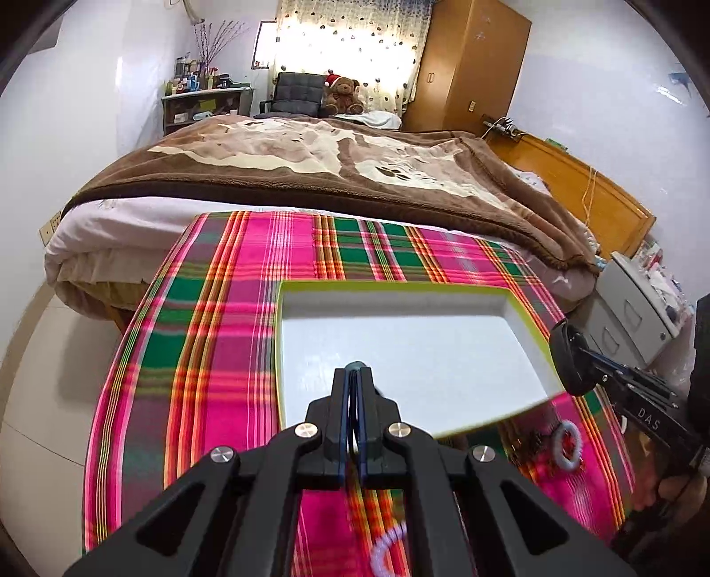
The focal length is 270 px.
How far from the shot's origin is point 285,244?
0.337m

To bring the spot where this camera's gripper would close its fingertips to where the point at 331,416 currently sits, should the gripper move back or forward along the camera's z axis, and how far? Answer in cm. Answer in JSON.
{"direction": "back", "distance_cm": 4.6}

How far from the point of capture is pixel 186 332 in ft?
0.706

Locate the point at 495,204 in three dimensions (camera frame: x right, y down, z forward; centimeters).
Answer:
(56.3, -39.5, 90.7)

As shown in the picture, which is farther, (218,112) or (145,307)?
(218,112)

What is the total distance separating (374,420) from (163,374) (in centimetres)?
18.9

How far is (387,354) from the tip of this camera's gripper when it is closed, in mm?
118

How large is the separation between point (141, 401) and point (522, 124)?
92.49 inches

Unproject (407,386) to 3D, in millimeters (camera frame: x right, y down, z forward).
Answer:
(48, 69, 223)

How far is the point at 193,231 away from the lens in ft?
1.063

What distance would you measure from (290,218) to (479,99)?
6.858ft

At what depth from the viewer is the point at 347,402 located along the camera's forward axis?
0.310 feet

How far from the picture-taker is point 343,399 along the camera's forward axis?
0.096 m

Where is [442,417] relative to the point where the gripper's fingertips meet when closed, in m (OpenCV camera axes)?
(0.077, 0.059, 0.075)

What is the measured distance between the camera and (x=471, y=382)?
0.777ft

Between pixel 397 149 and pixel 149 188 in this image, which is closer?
pixel 149 188

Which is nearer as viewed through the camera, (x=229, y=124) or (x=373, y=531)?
(x=373, y=531)

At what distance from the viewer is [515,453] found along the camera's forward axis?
0.605 ft

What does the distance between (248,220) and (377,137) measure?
1.406m

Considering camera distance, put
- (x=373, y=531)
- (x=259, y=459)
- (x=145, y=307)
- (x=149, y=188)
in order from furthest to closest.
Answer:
(x=149, y=188) > (x=145, y=307) > (x=373, y=531) > (x=259, y=459)

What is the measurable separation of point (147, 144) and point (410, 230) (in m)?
2.187

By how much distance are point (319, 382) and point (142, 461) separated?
0.157 m

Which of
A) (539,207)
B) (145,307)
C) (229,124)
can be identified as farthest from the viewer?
(229,124)

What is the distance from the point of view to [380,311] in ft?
0.920

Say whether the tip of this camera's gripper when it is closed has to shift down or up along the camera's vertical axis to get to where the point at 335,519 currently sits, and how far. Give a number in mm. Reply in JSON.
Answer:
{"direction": "down", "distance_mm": 105}

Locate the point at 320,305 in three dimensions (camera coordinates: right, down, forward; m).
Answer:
(-0.029, -0.001, 0.262)

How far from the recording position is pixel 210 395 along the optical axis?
18.2 centimetres
